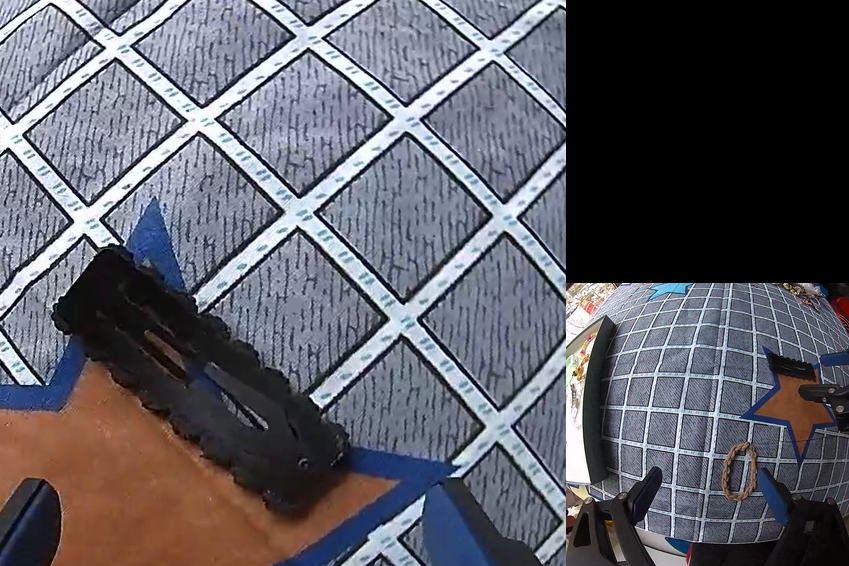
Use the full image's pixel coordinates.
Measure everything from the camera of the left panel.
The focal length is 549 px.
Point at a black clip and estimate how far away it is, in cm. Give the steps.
Location: (202, 381)
Opposite edges: (80, 275), (328, 486)
Size in pixels = √((328 - 80)² + (486 - 275)²) = 326 px
True size ≈ 8.5 cm
Distance from the camera = focal length × true size / size in pixels = 549 × 8.5 / 326 = 14.3 cm
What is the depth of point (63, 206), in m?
0.15
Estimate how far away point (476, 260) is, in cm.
13.9
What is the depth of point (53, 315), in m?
0.14
